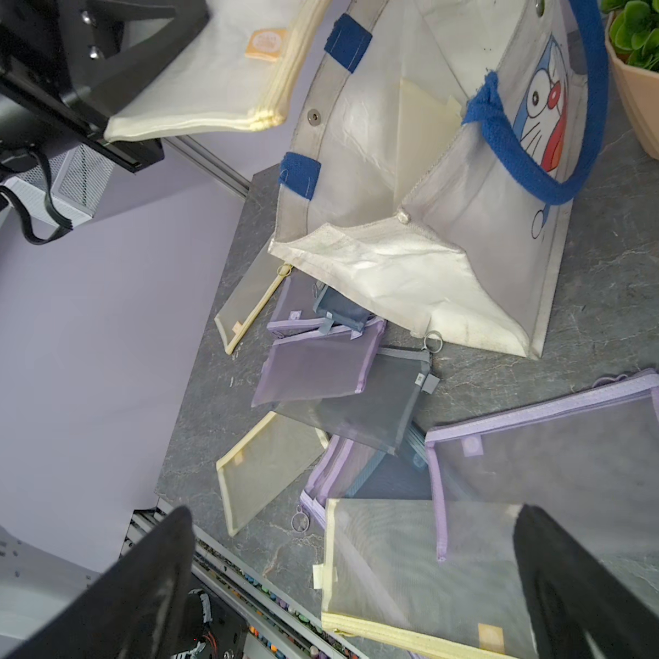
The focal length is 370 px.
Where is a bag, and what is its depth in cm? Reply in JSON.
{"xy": [444, 255], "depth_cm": 26.1}
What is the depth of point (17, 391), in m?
0.623
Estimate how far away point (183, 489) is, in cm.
67.3
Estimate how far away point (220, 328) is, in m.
0.755
